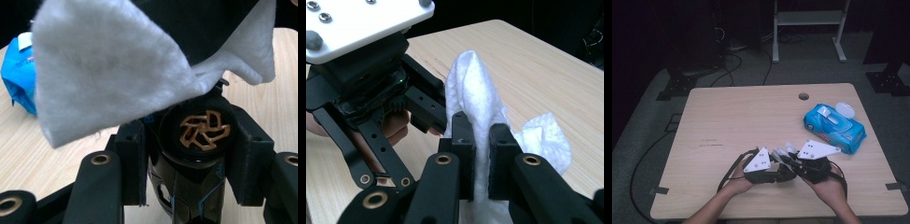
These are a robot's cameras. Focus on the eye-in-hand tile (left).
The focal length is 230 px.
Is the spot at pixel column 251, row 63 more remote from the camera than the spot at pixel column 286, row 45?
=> no
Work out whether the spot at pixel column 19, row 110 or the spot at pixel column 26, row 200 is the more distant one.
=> the spot at pixel column 19, row 110
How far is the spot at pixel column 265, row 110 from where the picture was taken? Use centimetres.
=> 25.0 centimeters
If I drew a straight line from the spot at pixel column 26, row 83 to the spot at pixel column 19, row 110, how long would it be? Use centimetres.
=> 7.5 centimeters
